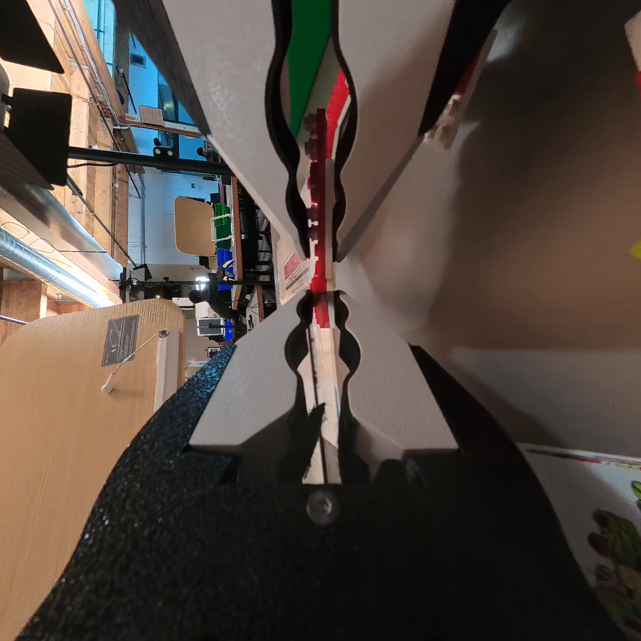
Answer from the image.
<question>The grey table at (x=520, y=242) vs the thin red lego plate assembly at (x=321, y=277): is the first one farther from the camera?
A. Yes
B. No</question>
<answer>B</answer>
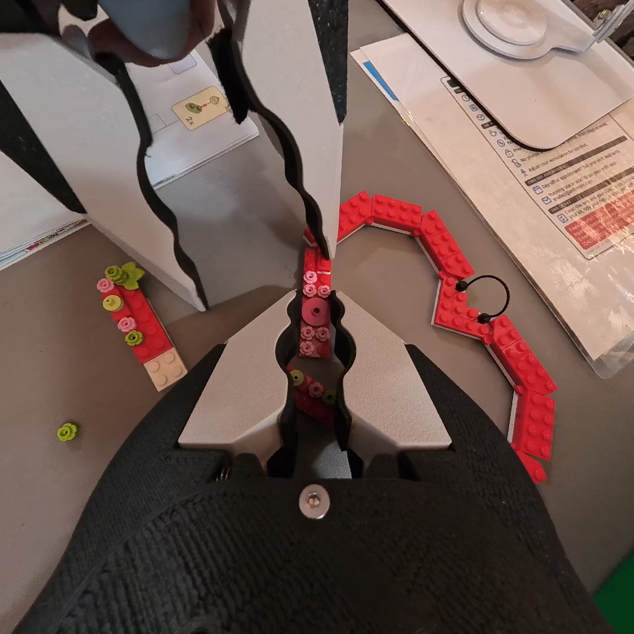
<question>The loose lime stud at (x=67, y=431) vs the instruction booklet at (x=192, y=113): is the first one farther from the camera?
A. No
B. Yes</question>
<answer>A</answer>
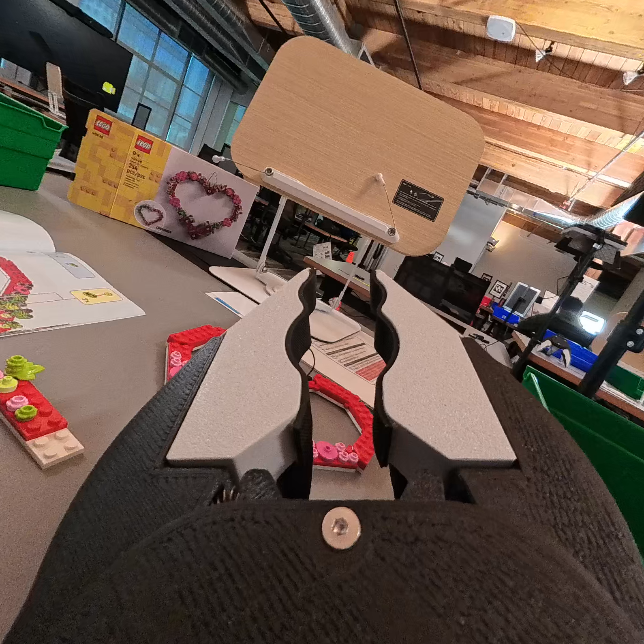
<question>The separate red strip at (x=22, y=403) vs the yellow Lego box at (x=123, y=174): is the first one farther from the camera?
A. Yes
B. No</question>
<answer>B</answer>
